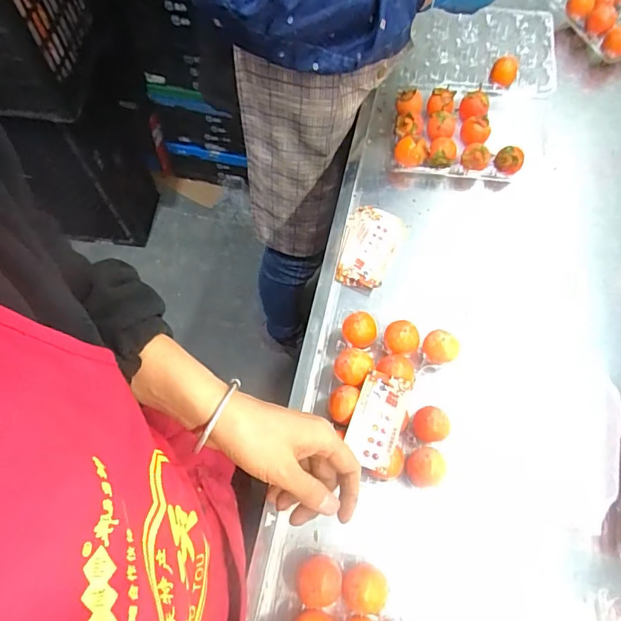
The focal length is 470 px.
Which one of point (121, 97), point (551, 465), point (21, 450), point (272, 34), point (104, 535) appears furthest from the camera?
point (121, 97)

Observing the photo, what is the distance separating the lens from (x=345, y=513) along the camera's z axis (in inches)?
14.97

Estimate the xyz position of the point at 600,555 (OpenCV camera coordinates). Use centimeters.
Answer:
(30.0, 25.4, 47.4)

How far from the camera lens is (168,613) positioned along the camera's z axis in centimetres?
22.2

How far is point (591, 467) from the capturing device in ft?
1.639

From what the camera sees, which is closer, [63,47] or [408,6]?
[408,6]

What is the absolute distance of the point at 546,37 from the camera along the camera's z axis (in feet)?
2.423

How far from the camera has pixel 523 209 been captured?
708 mm

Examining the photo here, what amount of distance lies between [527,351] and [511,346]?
0.030 m

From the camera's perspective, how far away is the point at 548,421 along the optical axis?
56.2 centimetres

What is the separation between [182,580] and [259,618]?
0.260m

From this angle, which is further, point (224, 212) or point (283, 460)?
point (224, 212)

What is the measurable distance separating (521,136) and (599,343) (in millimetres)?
328

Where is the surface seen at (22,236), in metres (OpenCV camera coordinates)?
(-0.139, -0.035, 0.226)

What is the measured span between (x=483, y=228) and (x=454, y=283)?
0.097 m

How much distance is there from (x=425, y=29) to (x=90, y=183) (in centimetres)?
93.6

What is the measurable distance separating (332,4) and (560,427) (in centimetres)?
52.6

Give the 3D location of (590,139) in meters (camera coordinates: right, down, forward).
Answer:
(0.409, -0.248, 0.693)

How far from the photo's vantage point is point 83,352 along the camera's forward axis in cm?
24.7

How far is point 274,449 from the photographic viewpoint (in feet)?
1.107

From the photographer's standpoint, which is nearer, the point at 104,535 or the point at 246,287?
the point at 104,535

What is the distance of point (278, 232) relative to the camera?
0.907m

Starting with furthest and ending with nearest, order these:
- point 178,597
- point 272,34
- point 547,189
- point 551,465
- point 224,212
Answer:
point 224,212 > point 547,189 > point 551,465 > point 272,34 > point 178,597
